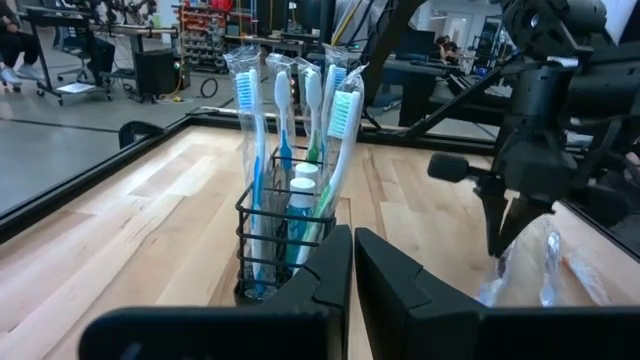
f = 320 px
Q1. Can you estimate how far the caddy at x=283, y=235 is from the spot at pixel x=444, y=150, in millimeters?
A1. approx 550 mm

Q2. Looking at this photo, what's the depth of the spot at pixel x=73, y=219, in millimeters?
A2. 378 mm.

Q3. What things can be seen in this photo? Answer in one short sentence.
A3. A black wire holder with wrapped toothbrushes and small bottles, a wooden tabletop, clear plastic-wrapped items, robot grippers, and a workspace with desks and chairs behind.

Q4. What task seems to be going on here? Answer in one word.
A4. Sorting

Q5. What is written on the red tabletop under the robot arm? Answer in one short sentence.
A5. The tabletop isn't red; it is light-coloured wood, and no writing can be seen on it.

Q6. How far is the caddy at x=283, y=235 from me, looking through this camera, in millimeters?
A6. It's 275 mm away.

